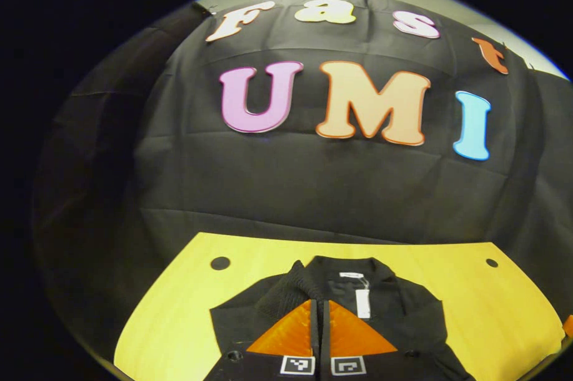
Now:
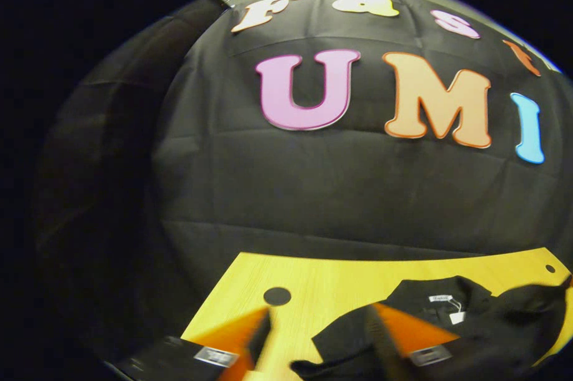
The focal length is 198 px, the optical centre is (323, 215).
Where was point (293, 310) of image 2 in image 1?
[230, 273]
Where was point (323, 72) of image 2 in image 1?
[271, 82]
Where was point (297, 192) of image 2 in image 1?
[247, 184]
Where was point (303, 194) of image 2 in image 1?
[252, 186]
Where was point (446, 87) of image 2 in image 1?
[378, 90]
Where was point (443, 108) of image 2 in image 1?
[373, 110]
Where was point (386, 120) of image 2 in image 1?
[317, 123]
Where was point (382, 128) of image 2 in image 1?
[315, 130]
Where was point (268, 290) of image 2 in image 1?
[214, 259]
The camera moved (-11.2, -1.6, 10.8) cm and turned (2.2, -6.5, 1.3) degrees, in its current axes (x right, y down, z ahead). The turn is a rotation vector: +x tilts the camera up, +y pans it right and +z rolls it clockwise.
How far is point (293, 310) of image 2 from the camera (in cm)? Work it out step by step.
Match in image 1: (230, 273)
Lens distortion: too large to triangulate
Estimated depth ≈ 29.7 cm
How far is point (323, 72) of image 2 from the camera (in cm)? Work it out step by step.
Match in image 1: (271, 82)
Lens distortion: too large to triangulate
Estimated depth ≈ 39.1 cm
